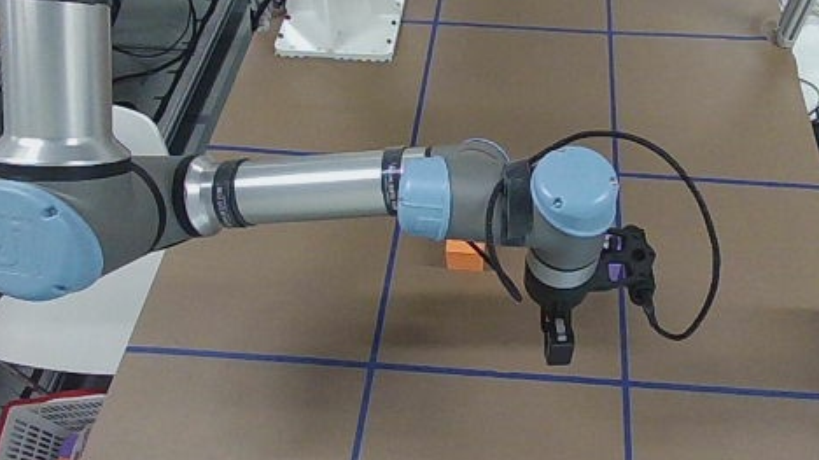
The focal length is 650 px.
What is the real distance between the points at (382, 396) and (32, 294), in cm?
52.9
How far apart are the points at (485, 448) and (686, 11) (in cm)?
107.0
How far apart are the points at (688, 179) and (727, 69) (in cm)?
32.5
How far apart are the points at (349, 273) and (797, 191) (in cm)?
83.3
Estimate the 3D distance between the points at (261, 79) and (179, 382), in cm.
64.2
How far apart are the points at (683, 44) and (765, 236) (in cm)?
50.3
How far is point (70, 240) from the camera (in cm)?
56.1
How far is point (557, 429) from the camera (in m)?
0.962
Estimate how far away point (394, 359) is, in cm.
102.7
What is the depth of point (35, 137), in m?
0.569
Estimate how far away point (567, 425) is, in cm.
96.5
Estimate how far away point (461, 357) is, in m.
1.029
